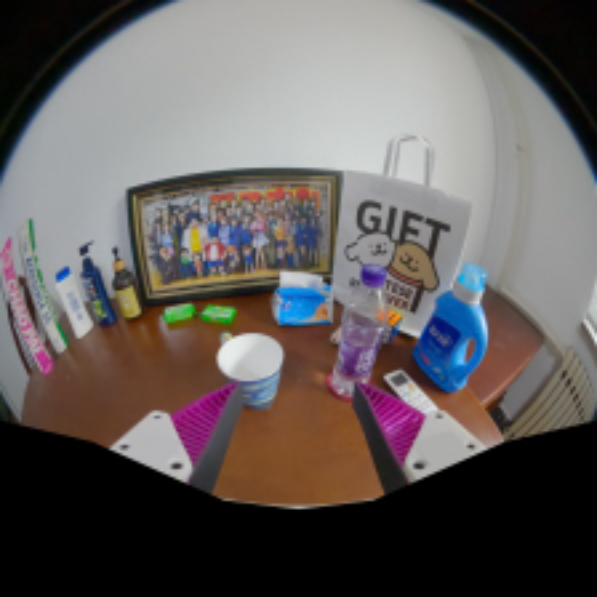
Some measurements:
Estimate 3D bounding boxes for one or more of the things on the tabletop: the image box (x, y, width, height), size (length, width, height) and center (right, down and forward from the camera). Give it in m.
- white blue paper cup: [216, 333, 69, 77], [0.096, 0.090, 0.112], [-0.069, 0.125, 0.350] m

